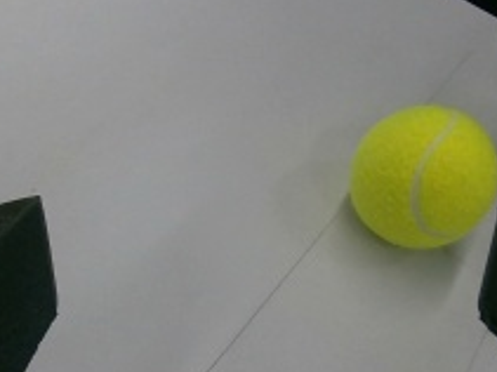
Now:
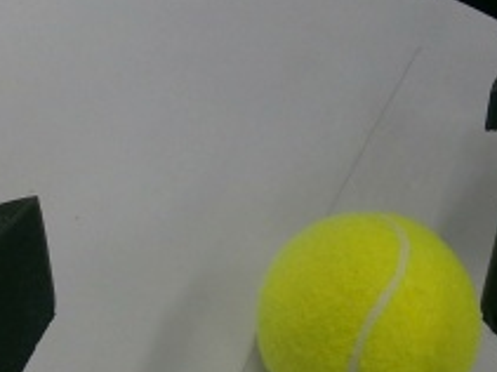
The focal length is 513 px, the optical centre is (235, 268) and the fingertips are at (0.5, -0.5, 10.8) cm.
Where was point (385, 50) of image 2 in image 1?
[445, 47]
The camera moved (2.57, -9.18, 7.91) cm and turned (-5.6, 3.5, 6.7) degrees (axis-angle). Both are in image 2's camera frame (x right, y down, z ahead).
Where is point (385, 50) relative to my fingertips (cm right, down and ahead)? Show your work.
Same point in image 1: (445, 47)
Lens distortion: small
With the camera's turn undone = (445, 47) rotated by (5.6, -3.5, -6.7) degrees = (388, -32)
Disparity in y = -32 - 50 = -82 px
Pixels from centre = -32 - 268 = -300 px
Depth = (focal length · move down - pixels from centre · move ahead) / disparity = (513 · (-9.18) - (-300) · 7.91) / (-82) = (-4709.34 - (-2373)) / (-82) = -2336.34 / (-82) = 28.5 cm
Right of the camera = (x - centre x) · depth / focal length = (385 - 235) · 28.5 / 513 = 8.3 cm
Down from the camera = (y - centre y) · depth / focal length = (50 - 268) · 28.5 / 513 = -12.1 cm
From the fingertips = (right, down, depth) - fingertips = (8.3, -12.1, 28.5) - (0.5, -0.5, 10.8) = (7.8, -11.6, 17.7) cm
If I closed now, would that point be between the fingertips? no
